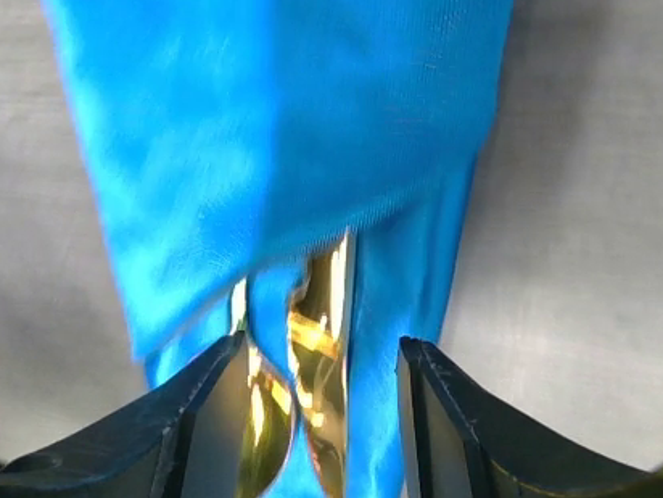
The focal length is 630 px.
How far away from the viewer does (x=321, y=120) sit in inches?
4.67

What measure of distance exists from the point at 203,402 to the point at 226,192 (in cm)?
4.8

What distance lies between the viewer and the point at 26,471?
67mm

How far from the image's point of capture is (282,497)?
23.6cm

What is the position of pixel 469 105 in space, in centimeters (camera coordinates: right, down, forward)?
(2.6, -2.7, 11.8)

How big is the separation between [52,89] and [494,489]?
15.1 centimetres

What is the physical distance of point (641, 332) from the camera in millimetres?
146

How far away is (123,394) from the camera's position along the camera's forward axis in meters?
0.267

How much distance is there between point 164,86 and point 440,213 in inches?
2.44

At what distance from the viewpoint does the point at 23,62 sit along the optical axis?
0.165 meters

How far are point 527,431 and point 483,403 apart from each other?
12 mm

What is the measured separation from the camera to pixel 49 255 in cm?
21.8

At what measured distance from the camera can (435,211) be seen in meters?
0.137

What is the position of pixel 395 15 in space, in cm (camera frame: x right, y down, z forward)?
(1.1, -3.9, 10.8)

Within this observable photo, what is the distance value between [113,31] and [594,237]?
4.16 inches

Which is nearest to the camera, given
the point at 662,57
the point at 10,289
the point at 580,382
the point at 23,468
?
the point at 23,468

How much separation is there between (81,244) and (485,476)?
0.170 meters

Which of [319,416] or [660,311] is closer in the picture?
[660,311]

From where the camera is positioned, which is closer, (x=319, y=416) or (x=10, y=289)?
(x=319, y=416)

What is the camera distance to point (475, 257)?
5.92 inches

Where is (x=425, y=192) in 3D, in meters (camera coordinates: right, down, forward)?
(0.020, -0.012, 0.132)

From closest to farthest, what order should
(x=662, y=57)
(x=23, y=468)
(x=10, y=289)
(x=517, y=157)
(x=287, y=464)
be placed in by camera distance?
(x=23, y=468) < (x=662, y=57) < (x=517, y=157) < (x=287, y=464) < (x=10, y=289)

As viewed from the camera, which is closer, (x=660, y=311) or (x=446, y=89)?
(x=446, y=89)
